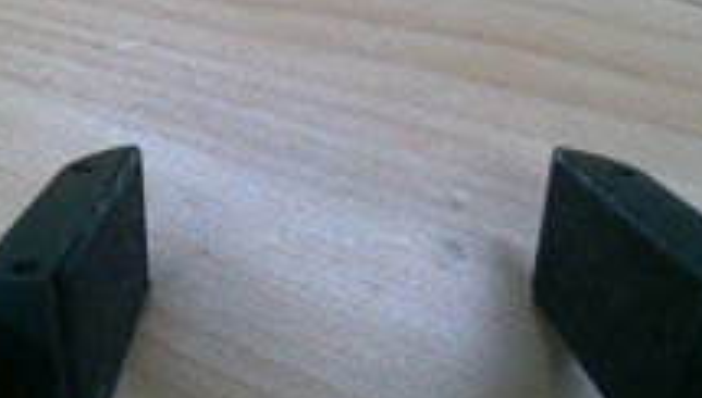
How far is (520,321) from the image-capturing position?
4.20 inches

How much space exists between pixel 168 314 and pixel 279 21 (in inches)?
2.29

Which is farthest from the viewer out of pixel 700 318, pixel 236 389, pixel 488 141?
pixel 488 141

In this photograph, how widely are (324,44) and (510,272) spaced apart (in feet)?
0.169

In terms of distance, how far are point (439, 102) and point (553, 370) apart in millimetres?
47

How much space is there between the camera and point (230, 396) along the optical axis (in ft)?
0.321

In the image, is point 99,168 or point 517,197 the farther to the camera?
point 517,197

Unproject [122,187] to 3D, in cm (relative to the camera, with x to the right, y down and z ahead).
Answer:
(-2.7, -0.1, 8.2)

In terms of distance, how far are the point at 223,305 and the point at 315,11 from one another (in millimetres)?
59

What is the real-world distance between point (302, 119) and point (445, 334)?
0.139 feet

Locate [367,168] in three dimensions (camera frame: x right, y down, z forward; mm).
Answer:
(2, -5, 116)

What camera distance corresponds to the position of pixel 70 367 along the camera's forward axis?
0.210ft

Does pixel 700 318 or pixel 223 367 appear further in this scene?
pixel 223 367

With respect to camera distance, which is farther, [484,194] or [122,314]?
[484,194]

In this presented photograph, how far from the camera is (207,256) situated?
0.107m

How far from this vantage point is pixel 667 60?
0.131m

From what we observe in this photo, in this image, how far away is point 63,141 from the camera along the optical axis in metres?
0.114

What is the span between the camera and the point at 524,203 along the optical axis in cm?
11.6

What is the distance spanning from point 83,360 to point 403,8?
9.1 centimetres

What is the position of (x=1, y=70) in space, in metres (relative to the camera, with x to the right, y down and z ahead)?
(-0.062, -0.023, 0.119)

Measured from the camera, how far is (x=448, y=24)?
0.131 meters

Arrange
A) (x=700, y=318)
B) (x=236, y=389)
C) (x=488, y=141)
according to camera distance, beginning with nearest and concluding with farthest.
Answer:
1. (x=700, y=318)
2. (x=236, y=389)
3. (x=488, y=141)

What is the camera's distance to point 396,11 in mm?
132
